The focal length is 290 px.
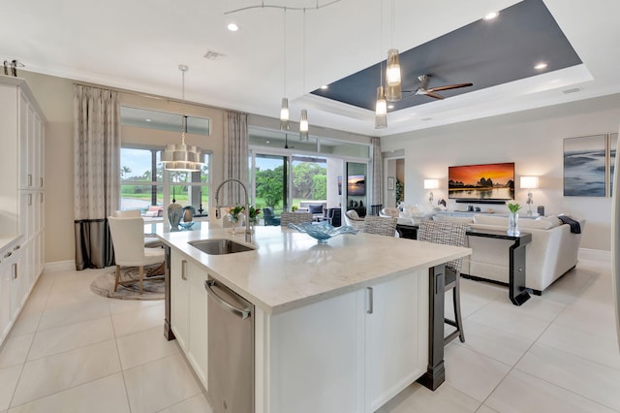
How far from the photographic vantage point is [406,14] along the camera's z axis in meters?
2.91

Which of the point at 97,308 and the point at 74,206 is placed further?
the point at 74,206

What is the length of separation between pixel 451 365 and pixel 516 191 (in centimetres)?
575

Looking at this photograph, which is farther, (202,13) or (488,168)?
(488,168)

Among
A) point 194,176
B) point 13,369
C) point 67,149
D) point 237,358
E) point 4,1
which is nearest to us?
point 237,358

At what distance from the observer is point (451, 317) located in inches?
113

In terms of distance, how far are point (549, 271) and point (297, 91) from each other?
4.61m

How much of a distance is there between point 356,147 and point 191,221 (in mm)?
6042

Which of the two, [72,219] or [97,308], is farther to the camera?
[72,219]

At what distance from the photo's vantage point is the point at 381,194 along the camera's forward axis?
29.9ft

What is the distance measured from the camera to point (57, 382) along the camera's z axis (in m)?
1.89

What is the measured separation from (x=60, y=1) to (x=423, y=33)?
374 cm

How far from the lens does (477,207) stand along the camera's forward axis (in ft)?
22.7

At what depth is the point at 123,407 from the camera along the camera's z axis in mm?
1686

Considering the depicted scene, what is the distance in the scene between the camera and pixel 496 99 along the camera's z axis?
5871 millimetres

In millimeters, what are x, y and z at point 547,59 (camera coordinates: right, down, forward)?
(3580, -2209, 4312)

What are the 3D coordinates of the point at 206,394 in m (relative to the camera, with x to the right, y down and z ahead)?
(-0.62, 1.13, 1.73)

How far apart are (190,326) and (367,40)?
3.52 m

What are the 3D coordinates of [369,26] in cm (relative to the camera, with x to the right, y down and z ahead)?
(66, -198, 315)

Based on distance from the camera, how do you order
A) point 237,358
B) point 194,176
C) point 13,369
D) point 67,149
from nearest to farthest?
point 237,358, point 13,369, point 67,149, point 194,176

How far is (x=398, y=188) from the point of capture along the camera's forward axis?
9.81 meters

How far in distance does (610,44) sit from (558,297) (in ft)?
10.3

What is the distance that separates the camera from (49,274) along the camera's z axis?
13.9 ft
